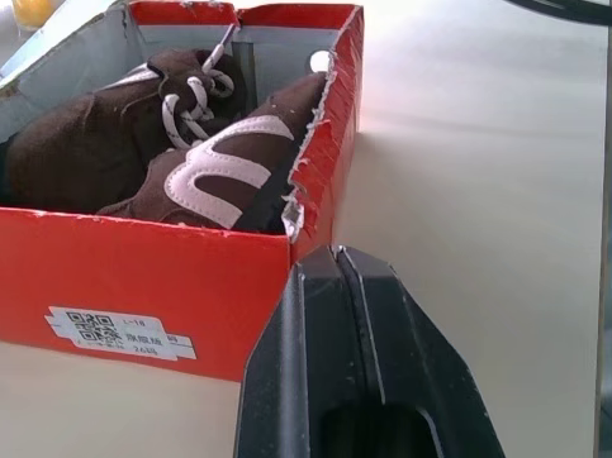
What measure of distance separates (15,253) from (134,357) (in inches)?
2.20

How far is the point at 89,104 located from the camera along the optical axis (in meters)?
0.213

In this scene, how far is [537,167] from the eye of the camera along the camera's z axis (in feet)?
0.886

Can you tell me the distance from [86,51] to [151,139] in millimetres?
70

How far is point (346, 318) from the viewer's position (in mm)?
68

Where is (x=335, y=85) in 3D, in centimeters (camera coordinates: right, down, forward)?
(1.2, -5.9, 20.7)

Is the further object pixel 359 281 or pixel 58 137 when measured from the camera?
pixel 58 137

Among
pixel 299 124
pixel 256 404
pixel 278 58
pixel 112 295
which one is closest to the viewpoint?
pixel 256 404

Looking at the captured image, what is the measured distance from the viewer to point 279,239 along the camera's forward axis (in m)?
0.130

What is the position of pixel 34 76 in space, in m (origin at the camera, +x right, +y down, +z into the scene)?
(-0.121, -0.068, 0.219)

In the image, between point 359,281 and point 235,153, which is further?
point 235,153

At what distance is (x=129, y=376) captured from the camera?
176 millimetres

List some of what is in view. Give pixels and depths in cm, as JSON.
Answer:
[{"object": "dark brown shoes", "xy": [141, 148], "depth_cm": 21.9}]

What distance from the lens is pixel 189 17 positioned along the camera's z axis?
0.901 feet

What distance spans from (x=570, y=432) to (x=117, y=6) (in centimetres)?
28.6

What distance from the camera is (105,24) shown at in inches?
10.22

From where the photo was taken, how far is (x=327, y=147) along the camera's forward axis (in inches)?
7.09
